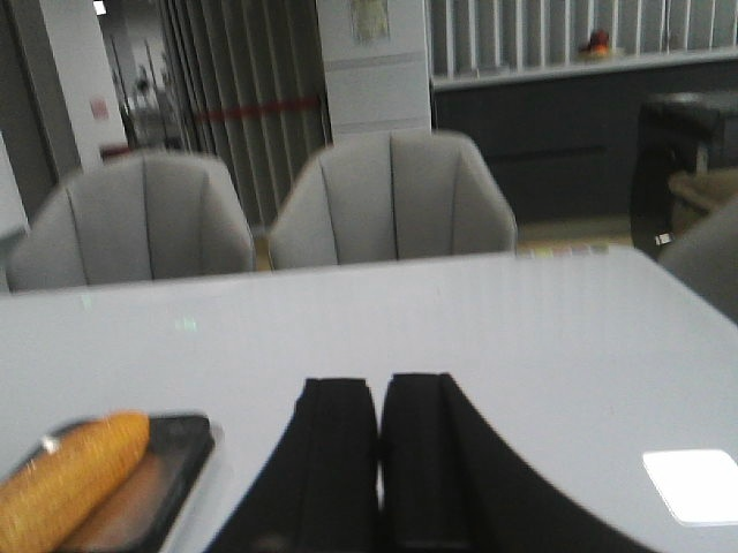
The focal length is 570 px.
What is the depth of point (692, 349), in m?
0.544
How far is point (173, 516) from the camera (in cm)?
37.0
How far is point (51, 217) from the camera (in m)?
1.148
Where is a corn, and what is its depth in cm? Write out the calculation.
Position in the image: (52, 494)
Edges: (43, 453), (95, 506)
Span in pixels = sqrt((95 - 43)^2 + (506 - 453)^2) = 74 px
Physical span ≈ 4.8 cm
Distance = focal length * physical span / span in pixels = 570 * 4.8 / 74 = 37.0 cm
